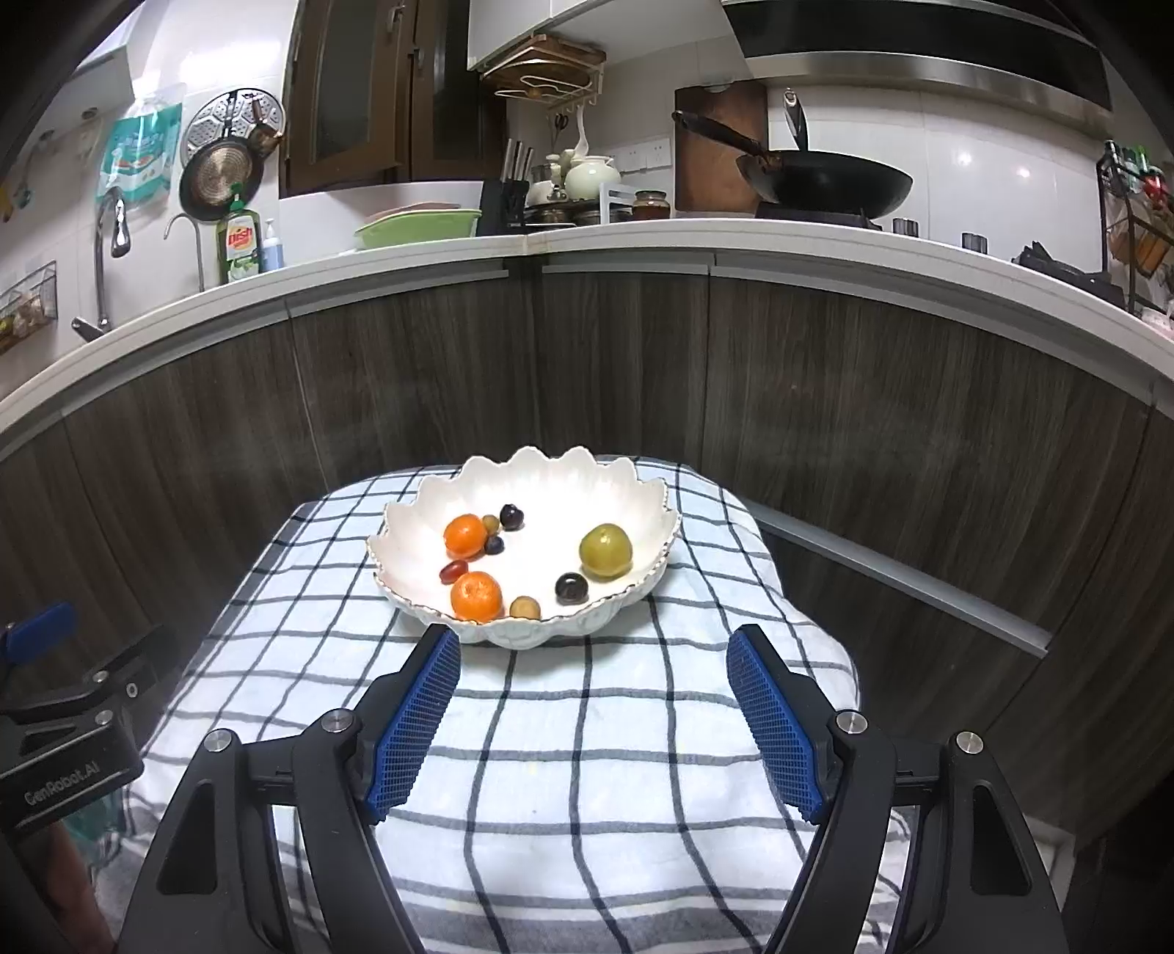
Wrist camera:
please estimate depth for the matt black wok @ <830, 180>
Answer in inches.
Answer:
18.8 inches.
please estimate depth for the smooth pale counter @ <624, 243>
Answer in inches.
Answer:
22.4 inches.
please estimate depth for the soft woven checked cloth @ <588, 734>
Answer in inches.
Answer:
10.8 inches.
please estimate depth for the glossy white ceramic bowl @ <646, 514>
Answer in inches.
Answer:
17.3 inches.
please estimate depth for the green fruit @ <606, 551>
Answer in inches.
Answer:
15.4 inches.
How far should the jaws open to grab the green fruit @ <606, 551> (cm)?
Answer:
4.7 centimetres.
